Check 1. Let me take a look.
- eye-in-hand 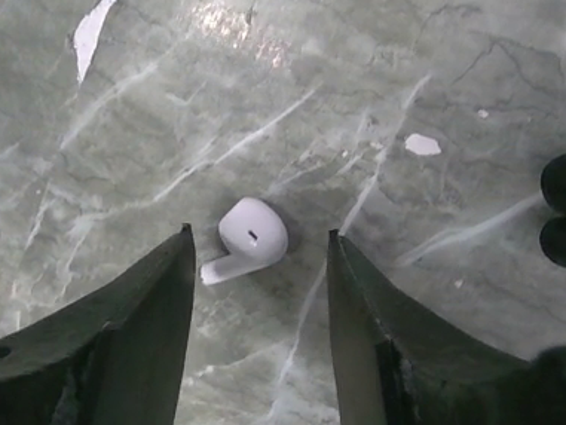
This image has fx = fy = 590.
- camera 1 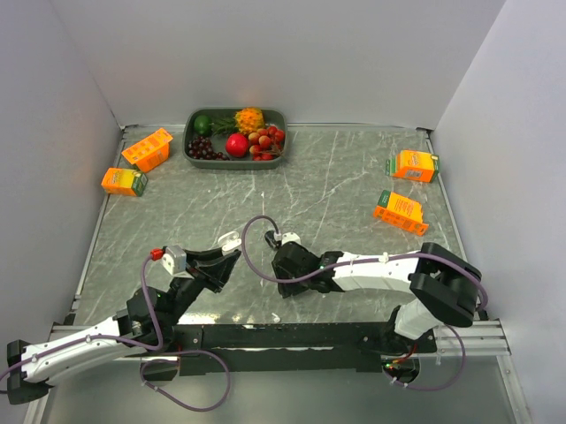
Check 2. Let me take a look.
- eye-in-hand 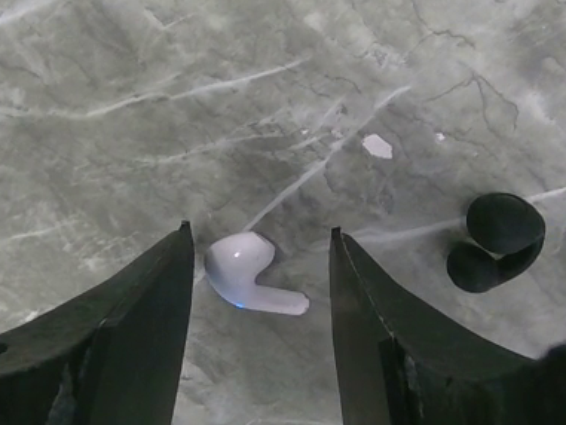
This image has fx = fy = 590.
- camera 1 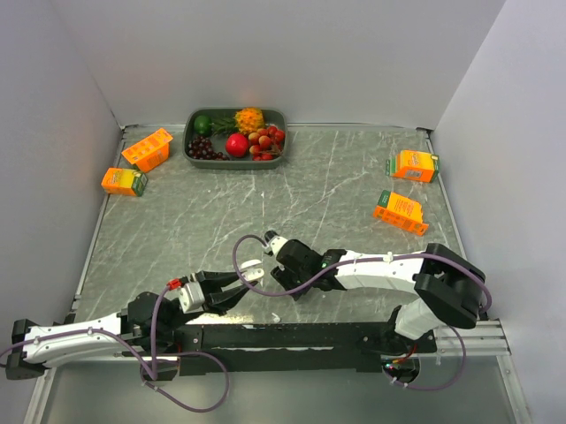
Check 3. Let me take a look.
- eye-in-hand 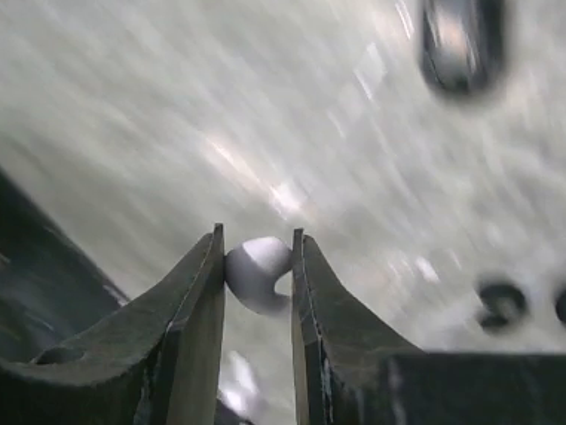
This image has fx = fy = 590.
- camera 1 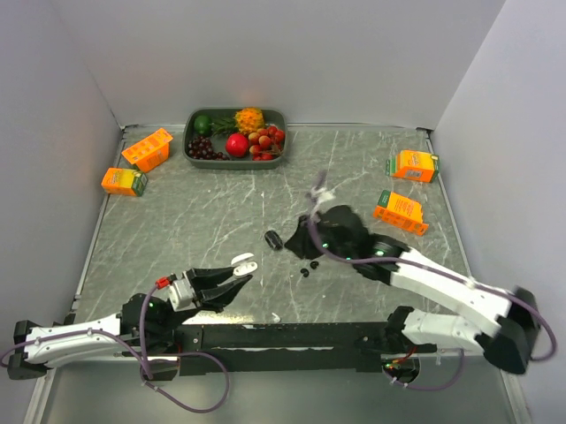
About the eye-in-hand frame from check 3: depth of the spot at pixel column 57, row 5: 0.423 meters
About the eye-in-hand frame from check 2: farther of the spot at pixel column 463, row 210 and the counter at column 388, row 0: the spot at pixel column 463, row 210
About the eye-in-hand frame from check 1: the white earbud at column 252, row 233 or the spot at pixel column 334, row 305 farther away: the white earbud at column 252, row 233
